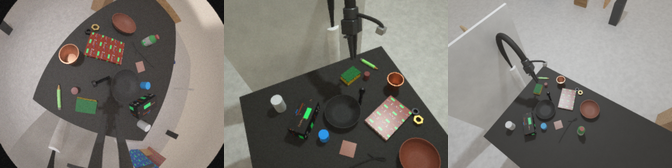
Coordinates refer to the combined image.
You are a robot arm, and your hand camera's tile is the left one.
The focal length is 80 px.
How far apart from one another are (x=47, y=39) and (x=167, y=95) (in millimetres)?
2976

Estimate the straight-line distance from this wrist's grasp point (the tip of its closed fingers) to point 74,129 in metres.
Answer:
0.701

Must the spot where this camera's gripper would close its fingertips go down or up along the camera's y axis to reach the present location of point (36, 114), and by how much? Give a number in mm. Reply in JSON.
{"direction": "down", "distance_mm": 412}

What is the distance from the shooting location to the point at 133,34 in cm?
43.0

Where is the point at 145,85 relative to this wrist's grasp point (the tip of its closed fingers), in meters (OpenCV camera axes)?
(0.190, -0.061, 0.266)

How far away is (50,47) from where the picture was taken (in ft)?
2.704

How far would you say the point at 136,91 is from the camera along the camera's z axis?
0.413m

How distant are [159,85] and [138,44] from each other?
0.345 metres

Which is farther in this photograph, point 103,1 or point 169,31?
point 103,1

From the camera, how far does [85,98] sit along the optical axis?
0.346 m

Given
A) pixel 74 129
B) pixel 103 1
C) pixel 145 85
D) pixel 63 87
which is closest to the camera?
pixel 63 87

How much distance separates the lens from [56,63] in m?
0.287

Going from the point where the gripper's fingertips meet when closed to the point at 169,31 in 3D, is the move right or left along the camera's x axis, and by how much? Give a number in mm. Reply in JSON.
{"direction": "right", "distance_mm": 723}

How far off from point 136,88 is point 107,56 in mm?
227

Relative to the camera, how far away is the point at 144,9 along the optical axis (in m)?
0.485

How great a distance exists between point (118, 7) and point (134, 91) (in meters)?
0.610

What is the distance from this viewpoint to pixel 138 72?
0.448 meters

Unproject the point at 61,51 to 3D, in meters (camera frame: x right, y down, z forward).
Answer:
(-0.189, -0.122, 0.235)

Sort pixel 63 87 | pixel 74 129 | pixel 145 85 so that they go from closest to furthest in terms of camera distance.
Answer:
pixel 63 87 < pixel 145 85 < pixel 74 129

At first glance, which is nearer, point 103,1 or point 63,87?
point 63,87

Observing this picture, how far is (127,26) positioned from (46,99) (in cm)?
61.4

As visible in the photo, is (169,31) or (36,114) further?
(36,114)

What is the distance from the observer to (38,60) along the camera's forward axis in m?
0.765

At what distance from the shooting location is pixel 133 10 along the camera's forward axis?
43.3 centimetres

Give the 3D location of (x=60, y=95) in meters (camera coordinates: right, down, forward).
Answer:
(-0.227, 0.051, 0.290)

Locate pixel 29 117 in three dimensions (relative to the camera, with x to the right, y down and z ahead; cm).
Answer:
(-137.0, 55.6, 69.2)

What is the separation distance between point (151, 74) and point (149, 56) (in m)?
0.131
